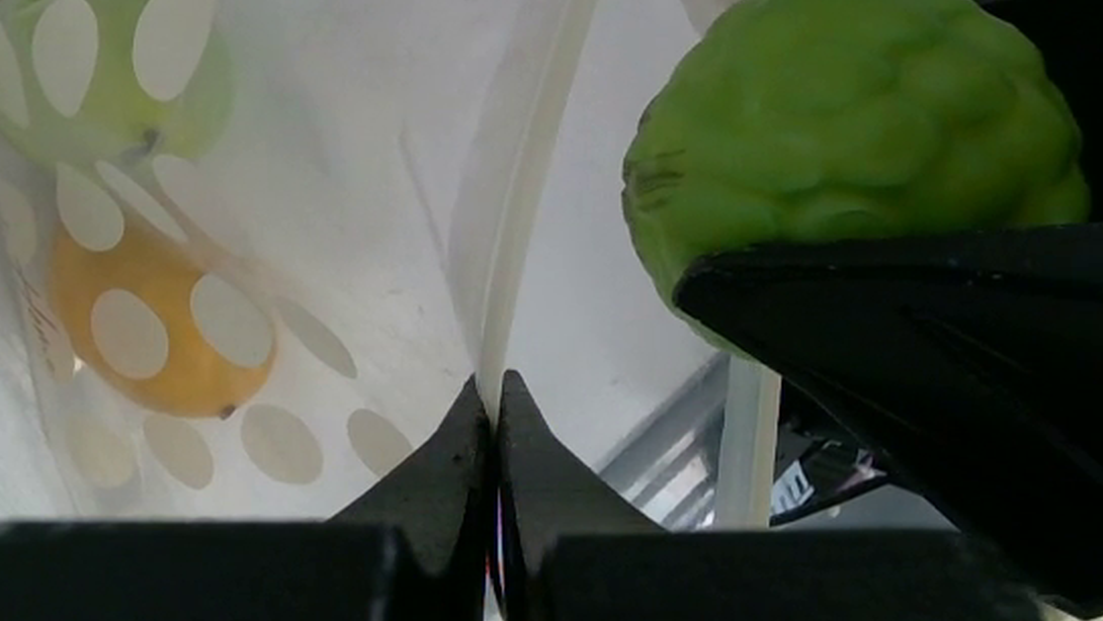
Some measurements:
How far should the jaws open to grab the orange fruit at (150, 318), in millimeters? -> 57 millimeters
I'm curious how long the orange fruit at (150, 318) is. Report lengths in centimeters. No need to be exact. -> 9 centimeters
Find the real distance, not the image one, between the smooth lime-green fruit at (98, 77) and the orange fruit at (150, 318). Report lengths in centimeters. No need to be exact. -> 9 centimeters
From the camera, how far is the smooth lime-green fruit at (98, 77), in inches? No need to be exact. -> 11 inches
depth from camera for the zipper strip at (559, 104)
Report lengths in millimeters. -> 409 millimeters
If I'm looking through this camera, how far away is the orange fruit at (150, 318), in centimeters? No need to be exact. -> 30 centimeters
